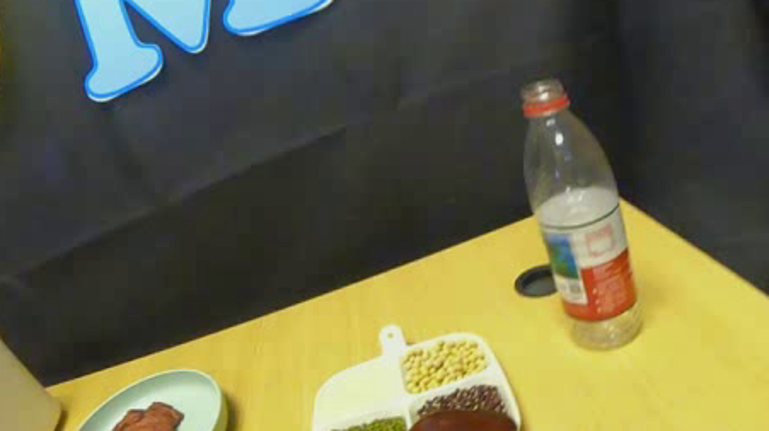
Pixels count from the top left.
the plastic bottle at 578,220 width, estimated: 0.057m
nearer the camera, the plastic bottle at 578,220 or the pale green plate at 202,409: The plastic bottle
